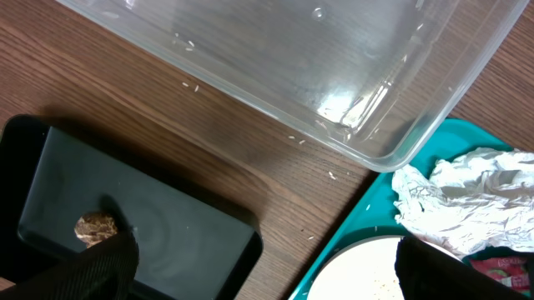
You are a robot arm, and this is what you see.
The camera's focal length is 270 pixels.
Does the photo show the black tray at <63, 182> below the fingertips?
no
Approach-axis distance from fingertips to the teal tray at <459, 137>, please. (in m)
0.173m
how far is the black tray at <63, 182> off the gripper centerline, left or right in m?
0.228m left
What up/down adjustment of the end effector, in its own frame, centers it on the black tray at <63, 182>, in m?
0.092m down
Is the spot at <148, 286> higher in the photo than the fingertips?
no
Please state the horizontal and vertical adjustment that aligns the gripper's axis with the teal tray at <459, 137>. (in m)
0.189m right; 0.032m down
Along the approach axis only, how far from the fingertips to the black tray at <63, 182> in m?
0.184m
